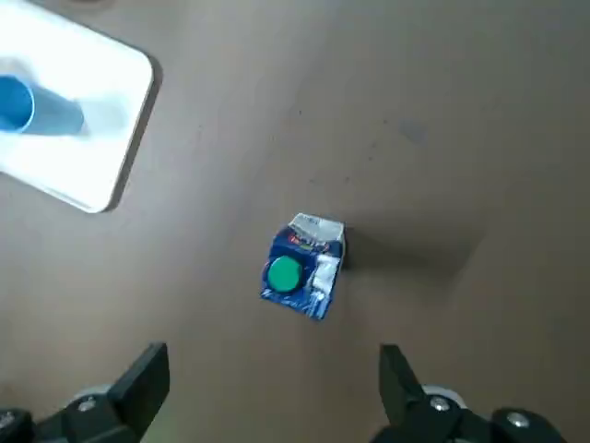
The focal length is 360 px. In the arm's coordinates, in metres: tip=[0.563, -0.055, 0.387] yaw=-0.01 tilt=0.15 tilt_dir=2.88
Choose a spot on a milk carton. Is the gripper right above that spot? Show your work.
Milk carton: pixel (304, 266)
Spot straight below the gripper: (317, 263)
Offset right in the picture ≈ -0.013 m
Offset up in the picture ≈ -0.004 m
Picture right, in the arm's axes = (cos(yaw), sin(yaw)) = (cos(-0.01), sin(-0.01)) = (1.000, -0.010)
Picture up, in the arm's axes = (-sin(yaw), cos(yaw)) = (0.010, 1.000)
Move = offset right × picture right + offset up × picture up = -0.013 × (1.000, -0.010) + (-0.004) × (0.010, 1.000) = (-0.013, -0.004) m
Target = tip + move = (0.563, -0.055) + (-0.013, -0.004) = (0.550, -0.059) m
Distance to move = √((-0.013)² + (-0.004)²) = 0.014 m
Lined up (within 0.02 m)? 0.014 < 0.02, so yes
